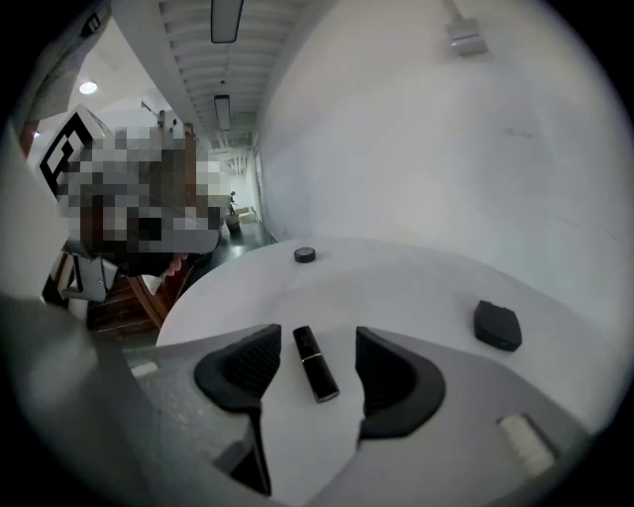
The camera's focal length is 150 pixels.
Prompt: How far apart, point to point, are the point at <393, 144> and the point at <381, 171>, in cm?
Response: 10.4 centimetres

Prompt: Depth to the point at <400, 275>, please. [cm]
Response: 26.1 centimetres

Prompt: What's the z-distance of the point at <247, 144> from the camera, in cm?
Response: 317.8 centimetres

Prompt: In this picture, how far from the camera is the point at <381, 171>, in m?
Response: 0.472 metres

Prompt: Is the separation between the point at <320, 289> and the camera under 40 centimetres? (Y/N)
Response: Y

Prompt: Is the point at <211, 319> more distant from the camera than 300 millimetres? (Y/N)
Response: N

